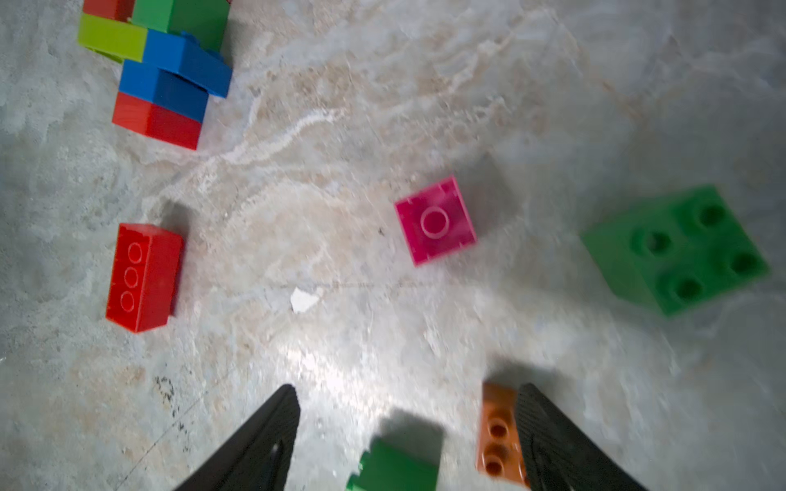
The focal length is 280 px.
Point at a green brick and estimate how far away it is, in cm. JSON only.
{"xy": [394, 468], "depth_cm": 14.5}
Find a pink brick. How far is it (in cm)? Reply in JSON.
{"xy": [434, 221], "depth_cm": 13.2}
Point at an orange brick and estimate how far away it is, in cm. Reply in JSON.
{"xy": [498, 433], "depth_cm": 12.6}
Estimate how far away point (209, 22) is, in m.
0.180
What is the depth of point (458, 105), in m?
0.153
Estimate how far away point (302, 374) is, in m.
0.175
